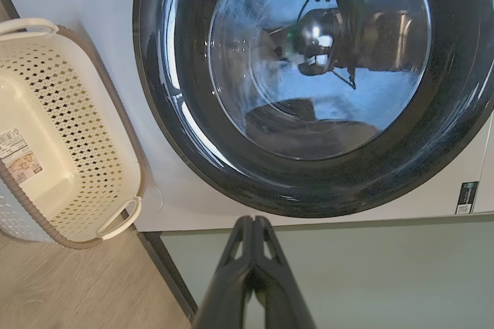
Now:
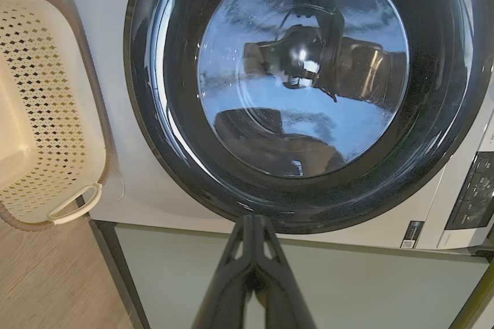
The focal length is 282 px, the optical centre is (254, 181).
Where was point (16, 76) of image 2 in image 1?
[49, 111]
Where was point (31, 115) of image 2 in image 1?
[68, 144]
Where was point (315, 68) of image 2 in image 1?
[328, 41]
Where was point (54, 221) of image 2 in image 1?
[103, 237]
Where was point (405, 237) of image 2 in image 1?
[460, 201]
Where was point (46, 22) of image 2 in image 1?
[65, 55]
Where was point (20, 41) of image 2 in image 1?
[47, 77]
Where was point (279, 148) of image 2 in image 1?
[306, 132]
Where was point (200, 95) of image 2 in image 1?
[215, 91]
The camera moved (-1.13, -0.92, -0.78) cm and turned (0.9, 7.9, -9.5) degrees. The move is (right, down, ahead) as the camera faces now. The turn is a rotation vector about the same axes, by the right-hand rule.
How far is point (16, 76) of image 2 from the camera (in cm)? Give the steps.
Same point in image 1: (49, 111)
Lens distortion: too large to triangulate
Estimated depth ~ 44.3 cm
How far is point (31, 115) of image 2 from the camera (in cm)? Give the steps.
Same point in image 1: (68, 144)
Lens distortion: too large to triangulate
Estimated depth ~ 47.3 cm
